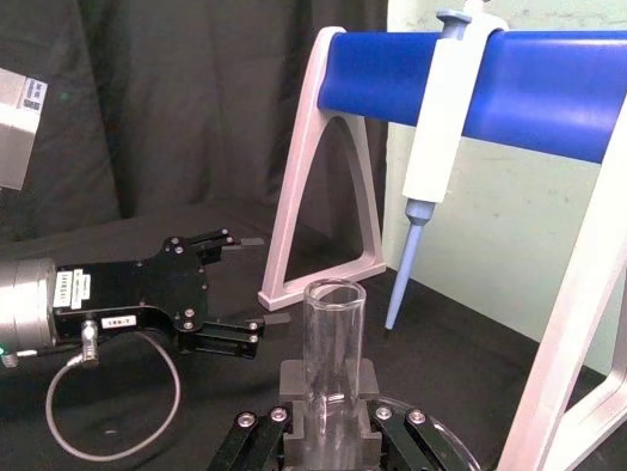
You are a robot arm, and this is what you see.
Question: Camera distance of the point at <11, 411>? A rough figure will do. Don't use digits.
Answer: thirty-six centimetres

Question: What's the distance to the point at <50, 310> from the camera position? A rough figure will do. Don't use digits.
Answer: twenty-eight centimetres

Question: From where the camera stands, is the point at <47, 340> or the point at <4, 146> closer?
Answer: the point at <4, 146>

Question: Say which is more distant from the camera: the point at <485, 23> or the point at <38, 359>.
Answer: the point at <38, 359>

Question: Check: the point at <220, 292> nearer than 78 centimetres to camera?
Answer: yes

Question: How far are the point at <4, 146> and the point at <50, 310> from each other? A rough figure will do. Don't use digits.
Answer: twelve centimetres

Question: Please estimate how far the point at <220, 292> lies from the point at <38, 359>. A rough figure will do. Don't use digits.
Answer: nineteen centimetres

